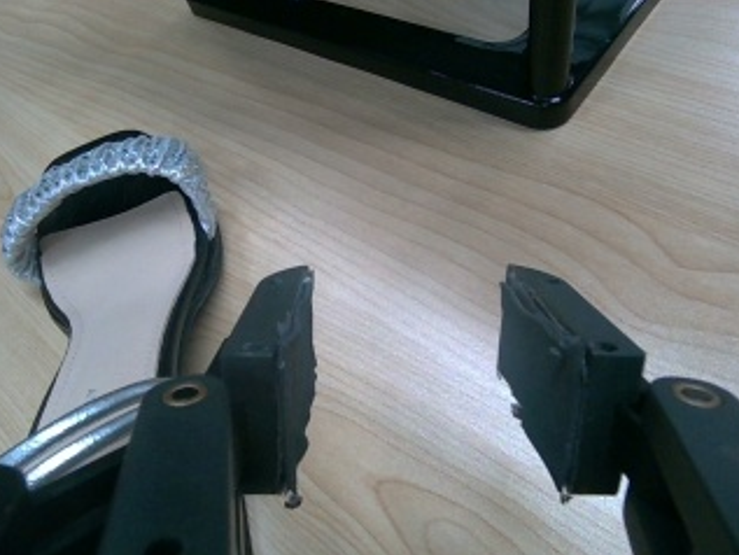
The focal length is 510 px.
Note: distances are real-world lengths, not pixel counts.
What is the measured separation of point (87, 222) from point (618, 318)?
0.768 feet

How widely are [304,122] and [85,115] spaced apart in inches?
6.10

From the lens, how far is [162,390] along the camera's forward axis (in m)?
0.07

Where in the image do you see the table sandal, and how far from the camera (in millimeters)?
(122,287), 209 millimeters

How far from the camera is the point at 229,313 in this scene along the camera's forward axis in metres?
0.21

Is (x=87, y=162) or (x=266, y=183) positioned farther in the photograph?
(x=266, y=183)

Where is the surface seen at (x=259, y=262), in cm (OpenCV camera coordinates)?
(-4.8, -0.7, 22.3)

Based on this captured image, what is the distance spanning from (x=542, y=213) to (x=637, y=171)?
4.1cm

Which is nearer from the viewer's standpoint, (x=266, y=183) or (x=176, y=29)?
(x=266, y=183)

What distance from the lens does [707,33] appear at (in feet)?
0.73

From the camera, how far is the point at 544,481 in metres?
0.15

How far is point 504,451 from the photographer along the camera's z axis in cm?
16.2

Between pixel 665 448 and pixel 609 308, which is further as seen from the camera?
pixel 609 308

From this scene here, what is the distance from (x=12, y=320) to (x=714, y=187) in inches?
12.22

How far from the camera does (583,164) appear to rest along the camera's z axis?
8.13 inches

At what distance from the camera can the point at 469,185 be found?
215mm

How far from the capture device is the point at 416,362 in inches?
7.21

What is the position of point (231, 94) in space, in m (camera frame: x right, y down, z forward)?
(-0.078, -0.104, 0.287)
